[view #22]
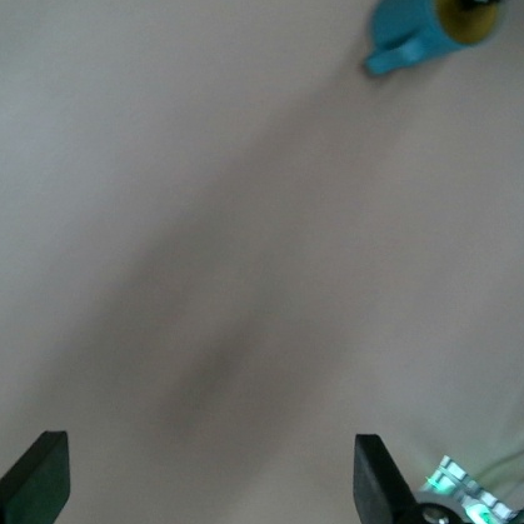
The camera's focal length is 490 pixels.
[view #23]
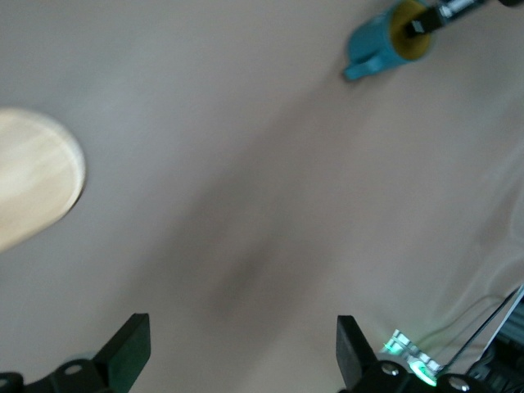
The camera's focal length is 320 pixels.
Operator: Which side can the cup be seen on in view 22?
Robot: right
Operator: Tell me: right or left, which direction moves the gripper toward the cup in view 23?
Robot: right
